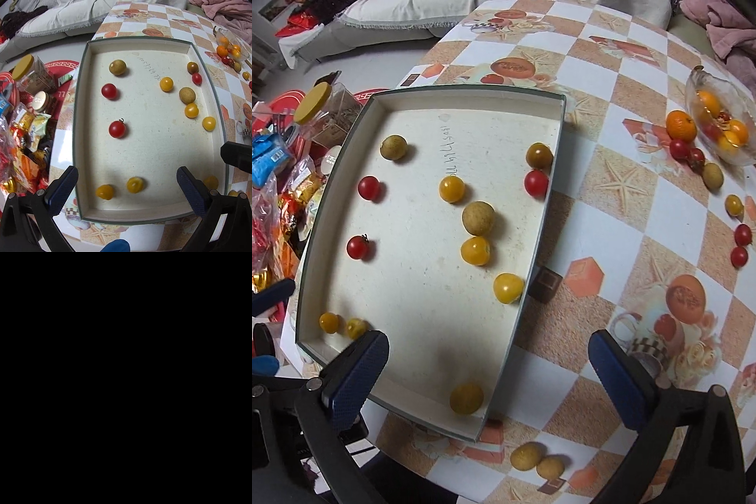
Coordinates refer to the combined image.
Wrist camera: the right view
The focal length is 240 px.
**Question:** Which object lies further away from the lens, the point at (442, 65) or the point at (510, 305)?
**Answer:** point at (442, 65)

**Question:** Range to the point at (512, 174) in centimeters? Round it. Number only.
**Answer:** 19

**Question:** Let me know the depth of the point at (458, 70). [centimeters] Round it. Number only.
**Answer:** 23

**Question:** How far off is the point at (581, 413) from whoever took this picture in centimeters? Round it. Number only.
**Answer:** 16

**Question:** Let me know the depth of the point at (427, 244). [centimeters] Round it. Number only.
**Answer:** 19

